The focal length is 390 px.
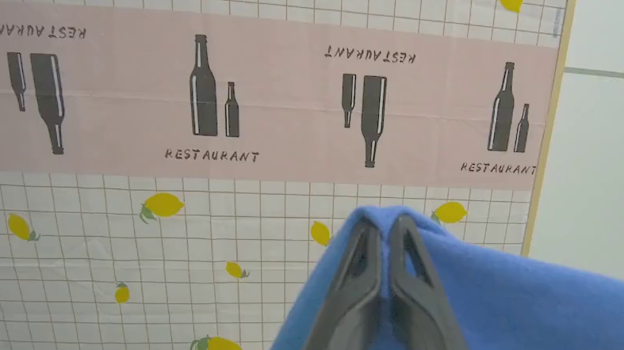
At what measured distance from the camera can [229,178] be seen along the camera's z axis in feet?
2.680

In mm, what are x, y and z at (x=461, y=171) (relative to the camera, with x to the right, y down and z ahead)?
(319, -10, 808)

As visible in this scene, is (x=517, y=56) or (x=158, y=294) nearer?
(x=517, y=56)

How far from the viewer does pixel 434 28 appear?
29.35 inches

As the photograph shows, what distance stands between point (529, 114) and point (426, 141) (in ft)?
0.746

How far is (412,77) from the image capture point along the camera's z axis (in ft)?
2.520

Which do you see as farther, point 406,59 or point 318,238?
point 318,238

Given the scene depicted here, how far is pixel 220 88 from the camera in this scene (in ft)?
2.551

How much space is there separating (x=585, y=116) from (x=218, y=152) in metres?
0.925

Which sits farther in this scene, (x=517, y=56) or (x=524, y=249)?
(x=524, y=249)

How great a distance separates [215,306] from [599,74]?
1110mm

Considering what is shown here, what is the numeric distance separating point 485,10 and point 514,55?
10.6 centimetres

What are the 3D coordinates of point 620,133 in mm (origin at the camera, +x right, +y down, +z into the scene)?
(842, -120, 965)

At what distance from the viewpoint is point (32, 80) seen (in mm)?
777

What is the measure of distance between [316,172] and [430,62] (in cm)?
31.4

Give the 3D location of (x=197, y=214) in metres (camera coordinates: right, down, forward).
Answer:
(-0.231, 0.081, 0.835)

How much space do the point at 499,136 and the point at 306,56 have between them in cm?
42.9

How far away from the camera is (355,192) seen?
32.33 inches

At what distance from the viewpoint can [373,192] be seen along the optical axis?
820 millimetres

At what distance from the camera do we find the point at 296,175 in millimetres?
815

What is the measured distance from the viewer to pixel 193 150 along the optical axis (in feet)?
2.643
